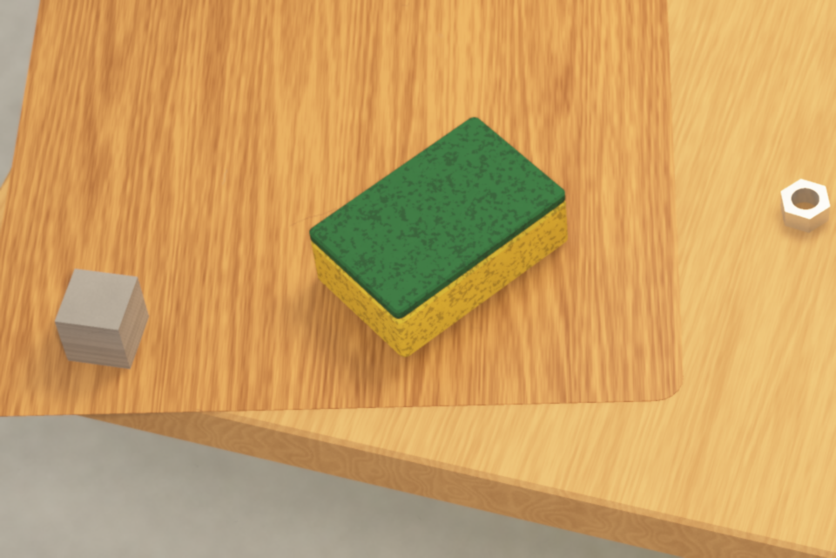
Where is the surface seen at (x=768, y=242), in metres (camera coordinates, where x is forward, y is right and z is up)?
(1.059, 0.152, 0.016)

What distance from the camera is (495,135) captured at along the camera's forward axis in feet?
3.492

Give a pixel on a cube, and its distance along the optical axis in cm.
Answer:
(102, 318), 102.9 cm

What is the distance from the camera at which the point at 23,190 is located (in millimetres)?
1114

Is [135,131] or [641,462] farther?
[135,131]

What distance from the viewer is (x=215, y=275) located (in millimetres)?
1074

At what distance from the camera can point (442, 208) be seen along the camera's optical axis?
1042mm

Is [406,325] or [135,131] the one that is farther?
[135,131]

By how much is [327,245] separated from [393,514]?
787 millimetres

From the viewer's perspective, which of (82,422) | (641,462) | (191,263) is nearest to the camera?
(641,462)

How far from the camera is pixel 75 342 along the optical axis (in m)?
1.040

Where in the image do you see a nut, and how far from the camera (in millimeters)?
[808,196], 1067 millimeters

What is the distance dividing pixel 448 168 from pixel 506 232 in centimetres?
4.4

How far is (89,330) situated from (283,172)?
13.0cm

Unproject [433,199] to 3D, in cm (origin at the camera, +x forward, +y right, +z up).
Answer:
(104.6, 0.7, 3.4)

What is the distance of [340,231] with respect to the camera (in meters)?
1.039

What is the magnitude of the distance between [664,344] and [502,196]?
93 mm

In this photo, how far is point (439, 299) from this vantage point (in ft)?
3.363

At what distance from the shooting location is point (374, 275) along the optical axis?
3.358 feet
